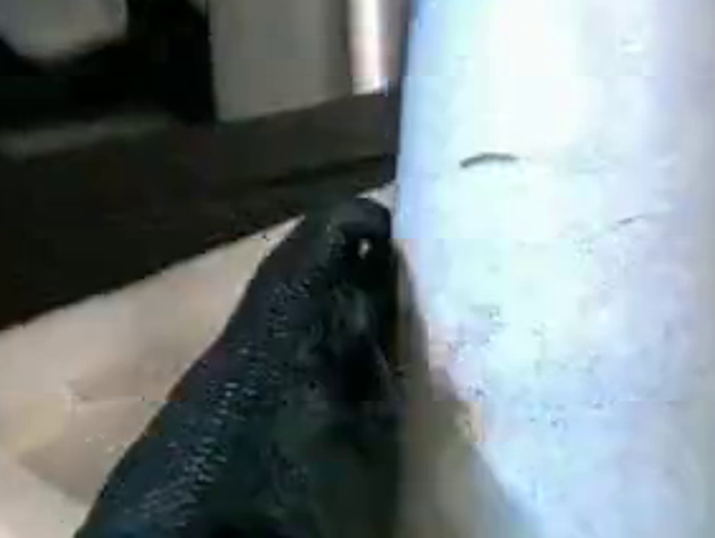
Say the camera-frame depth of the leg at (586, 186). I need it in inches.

3.4

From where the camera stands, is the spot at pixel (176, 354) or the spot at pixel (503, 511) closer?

spot at pixel (503, 511)

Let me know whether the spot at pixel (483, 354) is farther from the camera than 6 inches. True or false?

false

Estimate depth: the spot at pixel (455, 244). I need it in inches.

3.5

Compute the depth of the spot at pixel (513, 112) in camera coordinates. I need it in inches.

3.5

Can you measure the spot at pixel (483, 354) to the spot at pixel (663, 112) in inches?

1.0

